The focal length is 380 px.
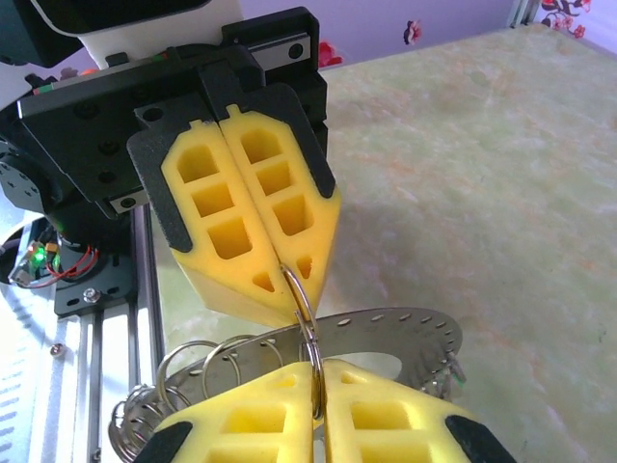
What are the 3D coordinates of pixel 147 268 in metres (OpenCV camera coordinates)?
(-0.160, 0.035, 0.363)

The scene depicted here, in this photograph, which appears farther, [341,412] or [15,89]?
[15,89]

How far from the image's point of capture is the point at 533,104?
1.657ft

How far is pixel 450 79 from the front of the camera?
558 millimetres

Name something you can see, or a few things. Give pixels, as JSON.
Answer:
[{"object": "keyring", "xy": [396, 322]}]

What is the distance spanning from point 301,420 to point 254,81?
0.333ft

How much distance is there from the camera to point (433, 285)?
0.33m

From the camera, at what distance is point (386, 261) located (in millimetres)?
352

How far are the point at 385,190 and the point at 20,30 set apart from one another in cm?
32.7

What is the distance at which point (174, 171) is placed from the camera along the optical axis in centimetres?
10.6

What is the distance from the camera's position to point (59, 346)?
30.8cm

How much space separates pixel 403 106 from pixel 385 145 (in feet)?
0.30

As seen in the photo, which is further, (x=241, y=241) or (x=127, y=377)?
(x=127, y=377)

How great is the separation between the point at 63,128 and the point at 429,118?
46.4 centimetres

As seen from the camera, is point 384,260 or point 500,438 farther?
point 384,260

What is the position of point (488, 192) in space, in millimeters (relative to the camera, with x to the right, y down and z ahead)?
(191, -43, 403)

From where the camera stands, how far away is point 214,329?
0.32 m

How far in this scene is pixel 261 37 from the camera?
0.14 metres
